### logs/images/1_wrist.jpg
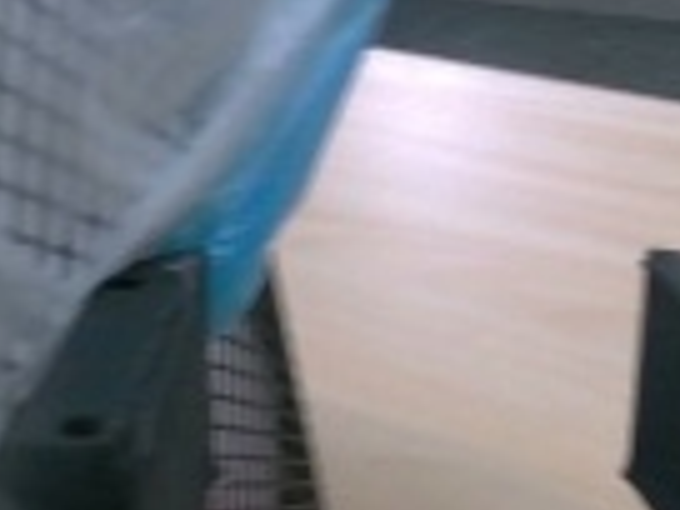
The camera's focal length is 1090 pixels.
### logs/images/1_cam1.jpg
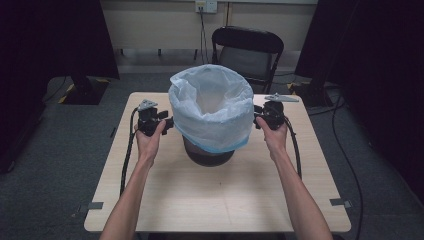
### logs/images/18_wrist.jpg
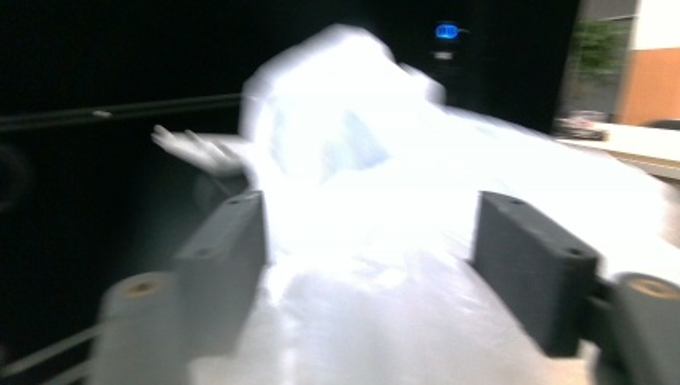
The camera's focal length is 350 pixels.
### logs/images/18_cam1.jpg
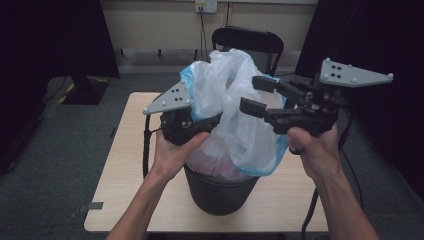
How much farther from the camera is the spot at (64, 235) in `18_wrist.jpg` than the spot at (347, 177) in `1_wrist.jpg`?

63.0 centimetres

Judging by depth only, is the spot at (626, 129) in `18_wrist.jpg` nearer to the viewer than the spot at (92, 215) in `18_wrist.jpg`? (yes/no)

no

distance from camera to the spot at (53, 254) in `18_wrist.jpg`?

101.4 centimetres

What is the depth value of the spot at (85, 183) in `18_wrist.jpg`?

101.0 centimetres

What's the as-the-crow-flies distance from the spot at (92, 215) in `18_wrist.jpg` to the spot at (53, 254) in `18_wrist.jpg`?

15.6 centimetres

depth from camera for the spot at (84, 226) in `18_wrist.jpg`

102.2 centimetres

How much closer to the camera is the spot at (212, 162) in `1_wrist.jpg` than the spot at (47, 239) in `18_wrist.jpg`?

89.9 centimetres

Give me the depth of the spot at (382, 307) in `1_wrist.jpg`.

33.6 centimetres

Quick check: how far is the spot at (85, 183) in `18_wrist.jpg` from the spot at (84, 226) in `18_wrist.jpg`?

12.9 centimetres

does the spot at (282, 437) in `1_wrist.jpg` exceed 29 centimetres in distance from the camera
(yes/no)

no

